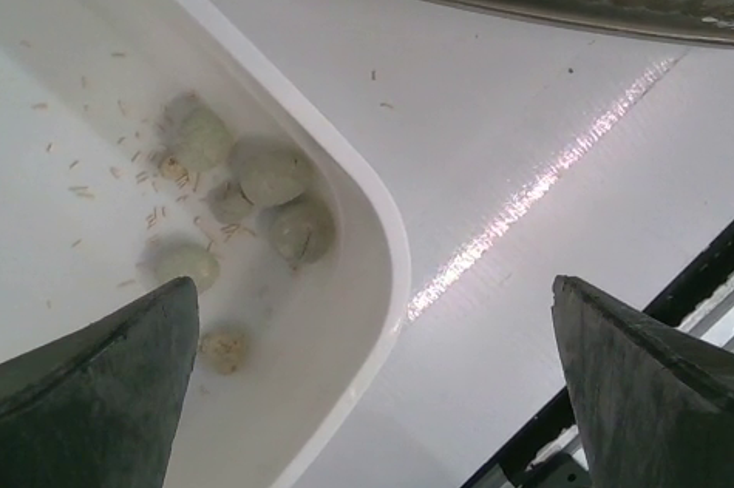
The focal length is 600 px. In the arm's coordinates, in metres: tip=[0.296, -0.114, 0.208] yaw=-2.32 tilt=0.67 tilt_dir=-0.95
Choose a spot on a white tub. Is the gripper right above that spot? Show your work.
White tub: pixel (44, 30)
Going straight down, the gripper lands at: (325, 177)
Gap right in the image: about -0.137 m
Gap up in the image: about 0.078 m
Image right, in the arm's axes = (cos(yaw), sin(yaw)) = (cos(-2.32), sin(-2.32)) = (-0.681, -0.732)
Image up, in the arm's axes = (-sin(yaw), cos(yaw)) = (0.732, -0.681)
Move = gap right * image right + gap up * image up = -0.137 * (-0.681, -0.732) + 0.078 * (0.732, -0.681) = (0.150, 0.047) m
Target = tip + move = (0.296, -0.114) + (0.150, 0.047) = (0.446, -0.067) m
Distance to move = sqrt(0.150^2 + 0.047^2) = 0.157 m
Lined up (within 0.02 m)? 0.157 >= 0.02, so no
